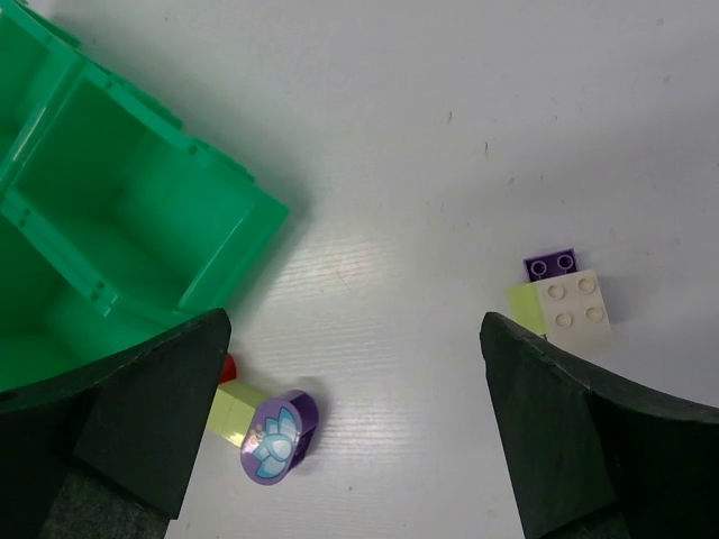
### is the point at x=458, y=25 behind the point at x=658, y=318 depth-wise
yes

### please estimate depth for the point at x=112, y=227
38 cm

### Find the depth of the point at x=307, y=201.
35 cm

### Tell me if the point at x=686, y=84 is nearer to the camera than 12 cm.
no

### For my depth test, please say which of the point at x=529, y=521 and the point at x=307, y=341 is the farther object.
the point at x=307, y=341

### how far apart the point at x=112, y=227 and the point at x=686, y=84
45 cm

